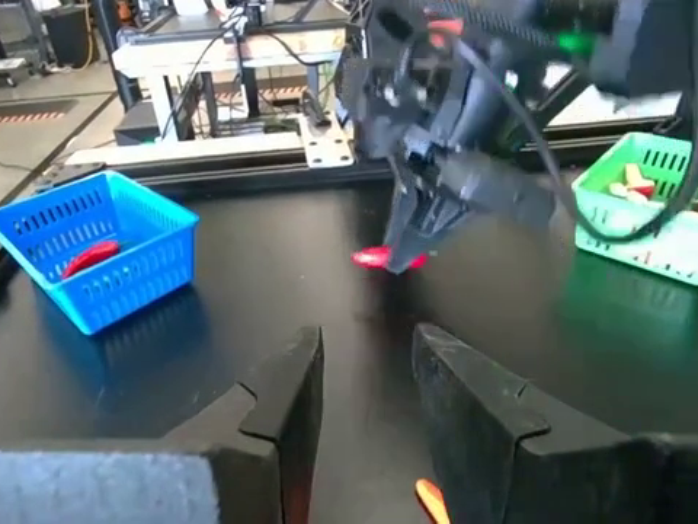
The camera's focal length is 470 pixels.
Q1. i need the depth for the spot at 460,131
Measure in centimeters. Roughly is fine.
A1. Around 27cm.

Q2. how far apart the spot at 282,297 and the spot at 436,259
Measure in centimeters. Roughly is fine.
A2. Around 13cm.

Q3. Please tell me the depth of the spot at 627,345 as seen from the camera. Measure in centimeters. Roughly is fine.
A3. Around 30cm.

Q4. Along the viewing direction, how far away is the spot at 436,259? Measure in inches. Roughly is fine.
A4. Around 15in.

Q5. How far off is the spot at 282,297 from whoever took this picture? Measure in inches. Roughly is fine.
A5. Around 14in.

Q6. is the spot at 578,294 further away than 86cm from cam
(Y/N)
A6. N.

